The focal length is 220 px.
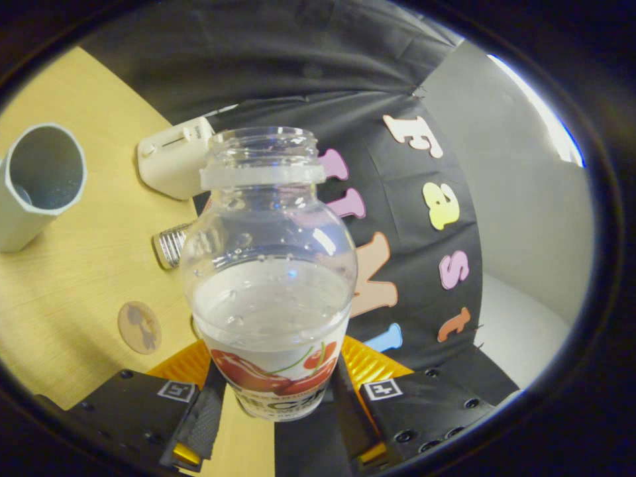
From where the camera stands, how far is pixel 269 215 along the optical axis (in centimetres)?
6.8

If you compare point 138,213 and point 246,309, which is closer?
point 246,309

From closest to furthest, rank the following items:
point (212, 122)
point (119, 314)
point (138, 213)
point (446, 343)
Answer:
point (119, 314) → point (138, 213) → point (212, 122) → point (446, 343)

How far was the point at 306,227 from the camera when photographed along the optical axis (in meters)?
0.071

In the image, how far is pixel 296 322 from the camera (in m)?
0.066

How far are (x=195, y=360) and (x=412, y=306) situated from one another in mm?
1006

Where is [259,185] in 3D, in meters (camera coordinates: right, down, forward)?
(-0.018, -0.019, 0.064)

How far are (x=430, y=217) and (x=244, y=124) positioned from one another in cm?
101.1

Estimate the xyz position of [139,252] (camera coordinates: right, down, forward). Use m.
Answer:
(-0.295, 0.025, 0.272)

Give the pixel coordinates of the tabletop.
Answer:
(72, 277)

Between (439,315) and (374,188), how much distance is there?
0.803m

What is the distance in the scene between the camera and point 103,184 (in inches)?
8.24

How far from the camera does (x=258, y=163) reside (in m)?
0.063

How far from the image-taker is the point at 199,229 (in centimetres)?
6.9

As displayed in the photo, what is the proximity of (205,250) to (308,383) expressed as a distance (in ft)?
0.263

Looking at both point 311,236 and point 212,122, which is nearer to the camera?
point 311,236

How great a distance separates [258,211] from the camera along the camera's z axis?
6.7 centimetres

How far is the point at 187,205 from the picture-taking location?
588mm
